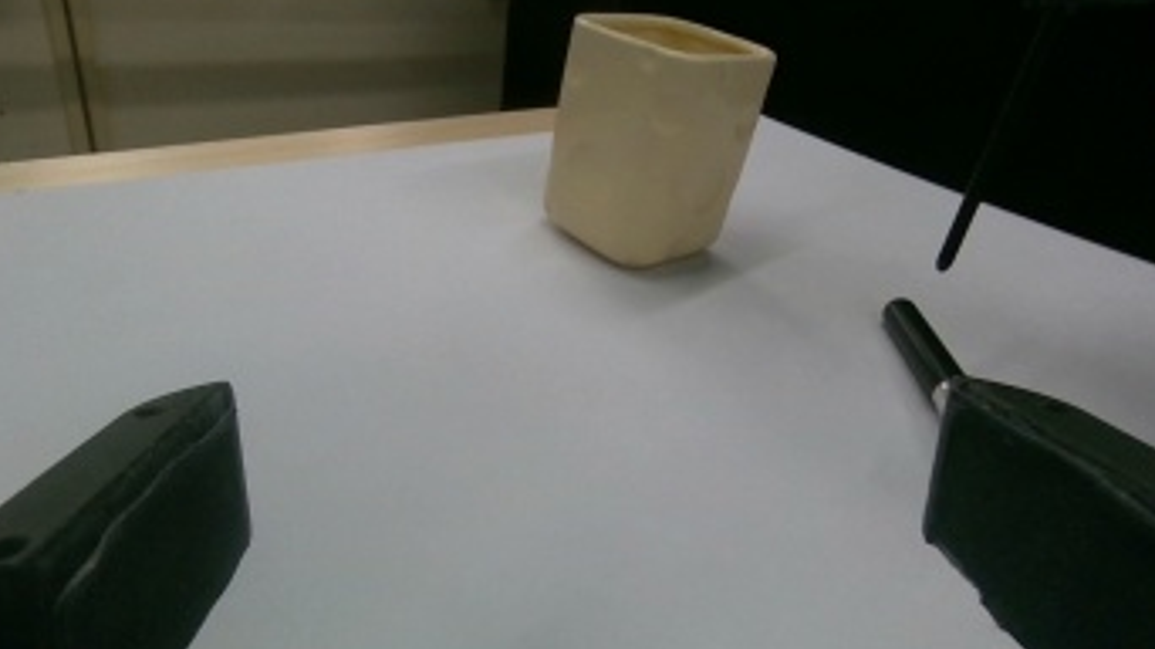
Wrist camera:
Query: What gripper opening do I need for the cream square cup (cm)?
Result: 9.7
